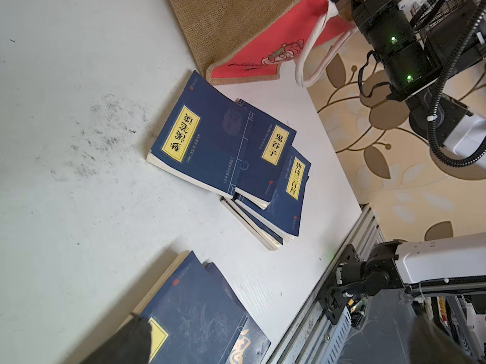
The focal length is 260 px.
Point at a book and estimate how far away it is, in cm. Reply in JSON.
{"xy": [197, 151], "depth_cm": 38.7}
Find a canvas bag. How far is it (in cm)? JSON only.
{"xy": [254, 9], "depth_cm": 38.6}
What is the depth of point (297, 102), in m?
0.69
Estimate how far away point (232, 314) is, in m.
0.35
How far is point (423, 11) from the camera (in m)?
0.39
